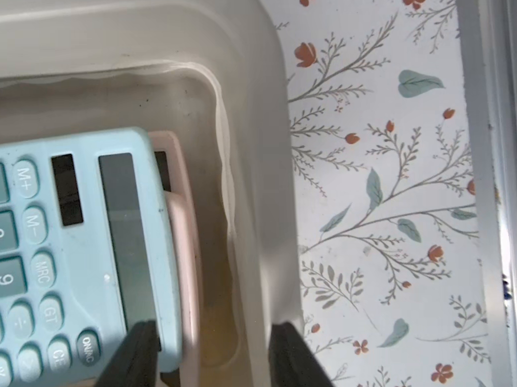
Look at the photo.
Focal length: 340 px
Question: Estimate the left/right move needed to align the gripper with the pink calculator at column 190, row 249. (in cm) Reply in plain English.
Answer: Roughly 1.4 centimetres to the left for the pink calculator at column 190, row 249.

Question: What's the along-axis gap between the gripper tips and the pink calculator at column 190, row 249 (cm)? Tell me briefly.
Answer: About 7.0 centimetres along the axis.

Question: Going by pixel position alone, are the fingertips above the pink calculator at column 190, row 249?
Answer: No.

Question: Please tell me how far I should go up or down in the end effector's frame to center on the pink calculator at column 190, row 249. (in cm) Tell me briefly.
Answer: It's 3.2 centimetres down in the gripper's frame.

